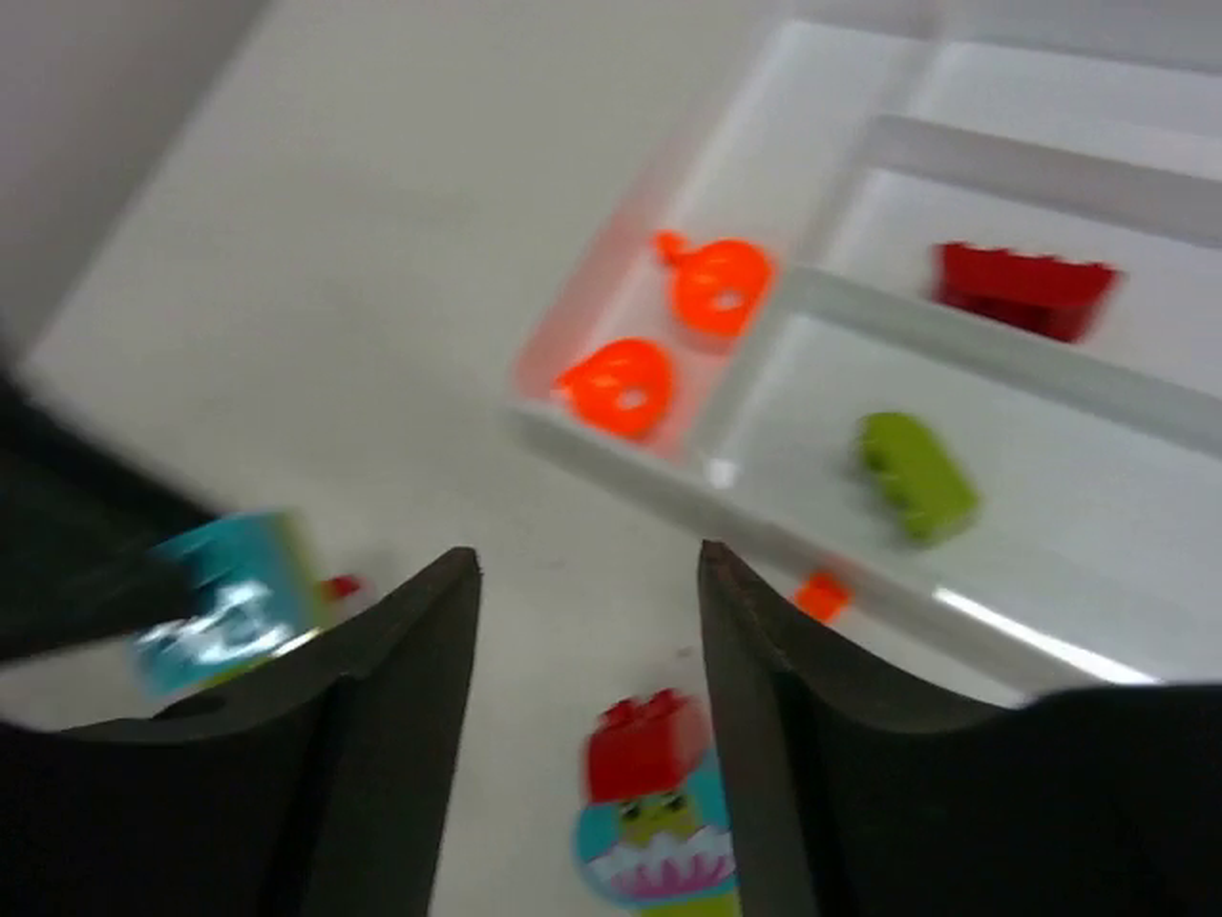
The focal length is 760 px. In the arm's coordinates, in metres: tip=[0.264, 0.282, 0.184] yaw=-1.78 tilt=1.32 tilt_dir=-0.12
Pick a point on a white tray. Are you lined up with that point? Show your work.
White tray: at (875, 132)
Where the gripper would land if it went straight down: (745, 679)
Error right in the picture ≈ 0.082 m
Error up in the picture ≈ 0.224 m
Picture right, in the arm's axes = (cos(yaw), sin(yaw)) = (cos(-1.78), sin(-1.78)) = (-0.208, -0.978)
Picture up, in the arm's axes = (-sin(yaw), cos(yaw)) = (0.978, -0.208)
Move = error right × picture right + error up × picture up = 0.082 × (-0.208, -0.978) + 0.224 × (0.978, -0.208) = (0.202, -0.127) m
Target = tip + move = (0.264, 0.282) + (0.202, -0.127) = (0.466, 0.155) m
Distance to move = √(0.202² + (-0.127)²) = 0.239 m
Lined up (within 0.02 m)? 0.239 ≥ 0.02, so no
